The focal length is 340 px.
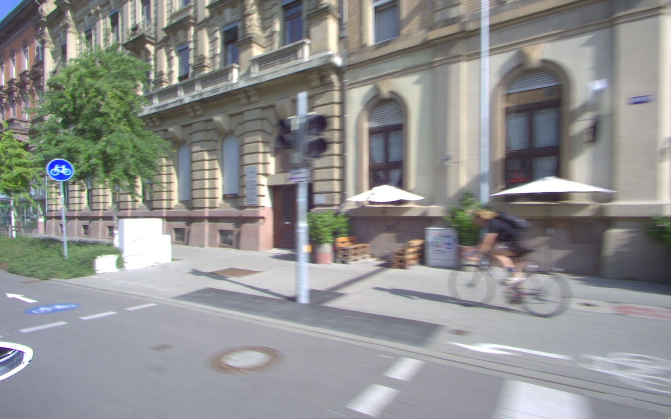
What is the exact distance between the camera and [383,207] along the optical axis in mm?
10813

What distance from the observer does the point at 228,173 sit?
50.3 ft

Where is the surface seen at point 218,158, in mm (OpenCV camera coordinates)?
(-5235, -2455, 15301)

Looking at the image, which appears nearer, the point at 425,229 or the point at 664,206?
the point at 664,206

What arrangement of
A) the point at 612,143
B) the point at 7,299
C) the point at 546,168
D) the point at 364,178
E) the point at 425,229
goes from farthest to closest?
the point at 364,178 → the point at 425,229 → the point at 546,168 → the point at 612,143 → the point at 7,299

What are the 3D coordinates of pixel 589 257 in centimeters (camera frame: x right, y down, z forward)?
(594, 93, 805)

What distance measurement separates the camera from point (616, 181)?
777 centimetres

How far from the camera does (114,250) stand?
403 inches

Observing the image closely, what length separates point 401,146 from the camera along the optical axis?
10967 millimetres

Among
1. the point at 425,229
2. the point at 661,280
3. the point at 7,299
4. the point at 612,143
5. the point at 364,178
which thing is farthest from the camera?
the point at 364,178

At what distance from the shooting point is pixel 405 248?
10521mm

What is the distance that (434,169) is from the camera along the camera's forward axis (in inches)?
394

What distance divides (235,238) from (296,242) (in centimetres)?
288

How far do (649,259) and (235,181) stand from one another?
13.8 meters

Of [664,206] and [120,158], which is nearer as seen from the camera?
[664,206]

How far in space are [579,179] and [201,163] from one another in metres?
14.1

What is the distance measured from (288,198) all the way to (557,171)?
9.04 metres

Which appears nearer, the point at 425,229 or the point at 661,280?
the point at 661,280

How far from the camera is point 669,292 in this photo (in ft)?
21.5

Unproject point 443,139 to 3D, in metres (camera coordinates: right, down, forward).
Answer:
(3.06, -2.09, 9.75)

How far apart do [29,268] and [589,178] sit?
14.7m

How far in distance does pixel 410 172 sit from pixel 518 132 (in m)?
3.02

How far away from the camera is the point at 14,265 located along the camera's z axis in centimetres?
1017
